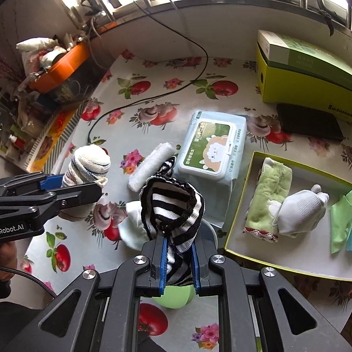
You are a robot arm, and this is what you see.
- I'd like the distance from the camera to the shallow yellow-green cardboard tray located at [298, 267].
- 17 cm
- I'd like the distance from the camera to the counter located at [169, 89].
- 41 cm
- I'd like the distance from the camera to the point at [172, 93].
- 39 cm
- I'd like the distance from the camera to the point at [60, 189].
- 12 cm
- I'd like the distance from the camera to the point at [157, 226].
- 11 cm
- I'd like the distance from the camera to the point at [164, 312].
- 20 cm
